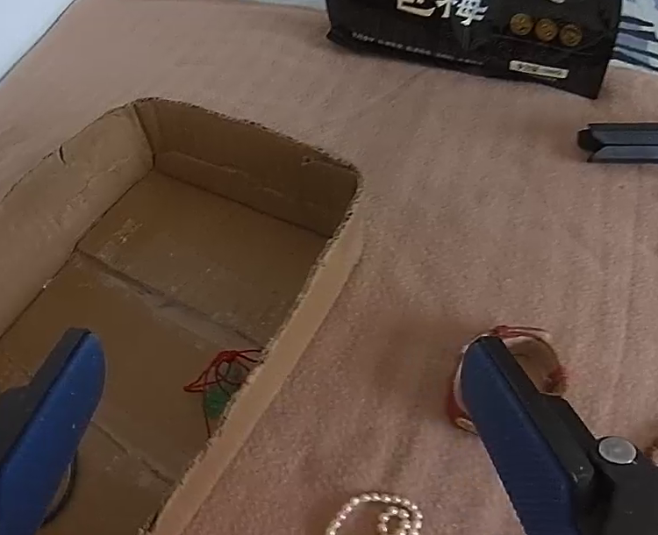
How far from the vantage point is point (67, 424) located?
0.09 metres

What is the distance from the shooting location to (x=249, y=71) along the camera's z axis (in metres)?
0.42

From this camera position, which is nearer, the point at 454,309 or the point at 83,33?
the point at 454,309

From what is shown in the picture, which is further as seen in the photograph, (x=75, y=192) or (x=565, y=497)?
(x=75, y=192)

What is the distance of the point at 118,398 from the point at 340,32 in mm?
332

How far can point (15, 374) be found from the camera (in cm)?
25.8

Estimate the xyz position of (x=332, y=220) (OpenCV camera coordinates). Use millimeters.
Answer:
(2, -26, 299)

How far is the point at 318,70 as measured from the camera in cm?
41.6

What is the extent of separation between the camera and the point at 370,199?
335 mm

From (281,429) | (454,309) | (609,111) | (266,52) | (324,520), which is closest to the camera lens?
(324,520)

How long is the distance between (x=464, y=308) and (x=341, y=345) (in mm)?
69

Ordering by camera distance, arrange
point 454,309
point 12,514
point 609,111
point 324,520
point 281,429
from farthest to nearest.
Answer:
1. point 609,111
2. point 454,309
3. point 281,429
4. point 324,520
5. point 12,514

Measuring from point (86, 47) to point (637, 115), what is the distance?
0.50m

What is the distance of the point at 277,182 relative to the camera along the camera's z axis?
0.30 m

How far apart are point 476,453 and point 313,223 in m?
0.16

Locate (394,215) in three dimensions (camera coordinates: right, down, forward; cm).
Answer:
(4.0, -3.1, 32.6)

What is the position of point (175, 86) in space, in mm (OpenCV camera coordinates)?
(-126, -148, 415)

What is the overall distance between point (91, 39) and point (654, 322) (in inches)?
20.79

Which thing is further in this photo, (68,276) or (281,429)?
(68,276)

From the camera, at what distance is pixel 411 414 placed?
0.25m

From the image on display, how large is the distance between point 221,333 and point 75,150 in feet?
0.46

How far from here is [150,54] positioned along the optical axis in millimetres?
445

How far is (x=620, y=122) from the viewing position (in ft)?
1.20
